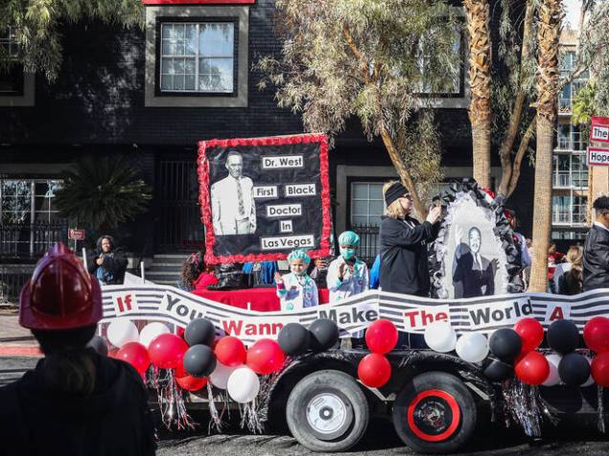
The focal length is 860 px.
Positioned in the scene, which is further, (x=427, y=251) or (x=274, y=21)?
(x=274, y=21)

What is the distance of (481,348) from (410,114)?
13.4 metres

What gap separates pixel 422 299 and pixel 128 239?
15.0 meters

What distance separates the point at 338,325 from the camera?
281 inches

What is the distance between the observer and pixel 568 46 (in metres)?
32.3

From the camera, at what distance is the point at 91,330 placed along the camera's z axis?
246cm

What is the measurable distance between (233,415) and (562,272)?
309 inches

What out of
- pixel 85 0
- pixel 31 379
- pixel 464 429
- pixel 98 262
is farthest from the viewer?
pixel 85 0

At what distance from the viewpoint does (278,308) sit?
32.0ft

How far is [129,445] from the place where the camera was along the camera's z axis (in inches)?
94.7

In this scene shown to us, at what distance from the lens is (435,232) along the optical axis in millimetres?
9067

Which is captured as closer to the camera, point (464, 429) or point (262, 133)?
point (464, 429)

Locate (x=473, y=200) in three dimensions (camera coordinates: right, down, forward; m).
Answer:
(1.81, -0.29, 9.09)

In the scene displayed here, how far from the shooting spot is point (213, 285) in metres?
11.2

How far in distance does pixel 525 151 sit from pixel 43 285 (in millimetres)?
18654

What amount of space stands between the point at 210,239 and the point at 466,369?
3.78 metres

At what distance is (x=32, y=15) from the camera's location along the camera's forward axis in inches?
698

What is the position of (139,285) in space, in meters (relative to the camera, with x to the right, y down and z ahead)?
(-1.41, 0.49, 7.50)

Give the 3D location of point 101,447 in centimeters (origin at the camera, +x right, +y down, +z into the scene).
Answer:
(-54, 59, 233)

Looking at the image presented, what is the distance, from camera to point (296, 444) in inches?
293

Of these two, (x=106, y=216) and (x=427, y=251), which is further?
(x=106, y=216)

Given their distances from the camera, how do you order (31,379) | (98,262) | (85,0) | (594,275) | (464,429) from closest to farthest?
(31,379), (464,429), (594,275), (98,262), (85,0)

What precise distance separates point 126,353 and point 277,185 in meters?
3.13
